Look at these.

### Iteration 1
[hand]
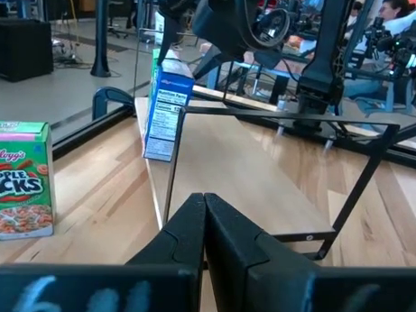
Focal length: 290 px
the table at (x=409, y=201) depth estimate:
20.9 in

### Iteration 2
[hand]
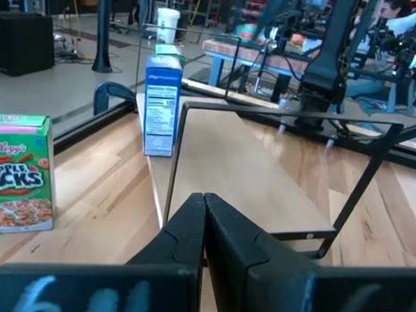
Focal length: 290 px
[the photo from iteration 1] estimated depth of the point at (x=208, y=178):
15.2 in
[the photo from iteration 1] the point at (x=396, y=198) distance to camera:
21.0 in
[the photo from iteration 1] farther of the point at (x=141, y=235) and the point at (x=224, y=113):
the point at (x=141, y=235)
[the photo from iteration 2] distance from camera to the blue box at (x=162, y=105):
14.5 in
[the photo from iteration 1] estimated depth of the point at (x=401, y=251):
16.1 in
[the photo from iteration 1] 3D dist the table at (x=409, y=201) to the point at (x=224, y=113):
18.2 in
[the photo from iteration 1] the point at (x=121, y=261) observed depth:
11.9 in
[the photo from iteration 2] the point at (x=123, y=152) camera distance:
18.8 in
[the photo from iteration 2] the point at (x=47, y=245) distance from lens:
11.4 in
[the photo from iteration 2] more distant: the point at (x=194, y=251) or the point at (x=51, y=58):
the point at (x=51, y=58)
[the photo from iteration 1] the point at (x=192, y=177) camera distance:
15.1 in
